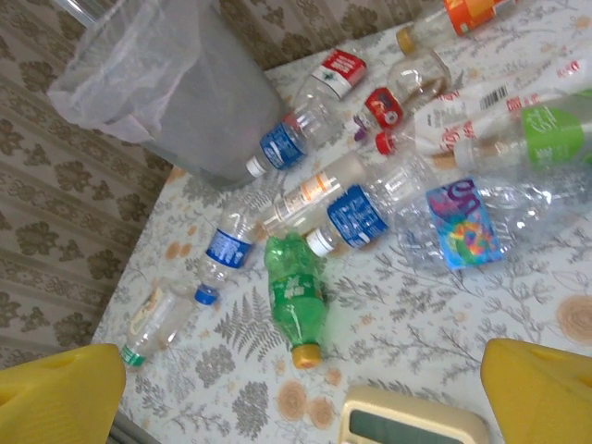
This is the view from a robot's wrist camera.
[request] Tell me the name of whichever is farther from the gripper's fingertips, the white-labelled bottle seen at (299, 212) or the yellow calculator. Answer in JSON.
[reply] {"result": "white-labelled bottle"}
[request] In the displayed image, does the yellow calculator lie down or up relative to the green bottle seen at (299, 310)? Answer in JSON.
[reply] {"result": "down"}
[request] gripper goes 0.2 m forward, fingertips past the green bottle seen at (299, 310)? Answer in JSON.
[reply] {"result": false}
